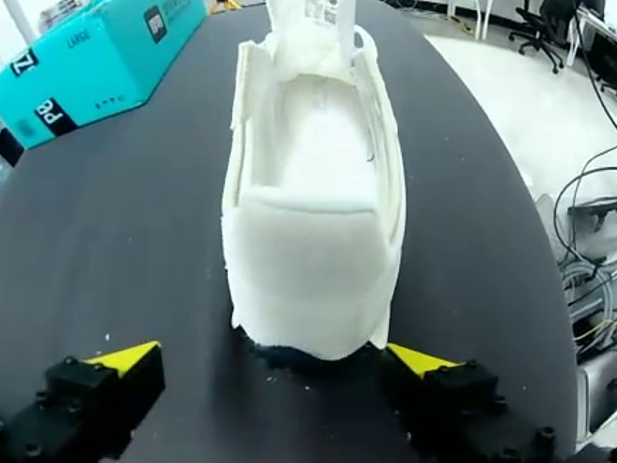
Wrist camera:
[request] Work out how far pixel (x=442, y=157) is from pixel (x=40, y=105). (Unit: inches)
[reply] about 20.3 in
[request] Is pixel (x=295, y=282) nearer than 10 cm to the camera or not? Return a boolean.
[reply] true
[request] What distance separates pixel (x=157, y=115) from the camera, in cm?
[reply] about 30.6 cm
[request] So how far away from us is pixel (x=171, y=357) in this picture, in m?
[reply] about 0.164 m
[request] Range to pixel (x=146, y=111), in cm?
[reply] about 31.7 cm
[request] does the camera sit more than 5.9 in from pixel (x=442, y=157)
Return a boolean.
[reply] true
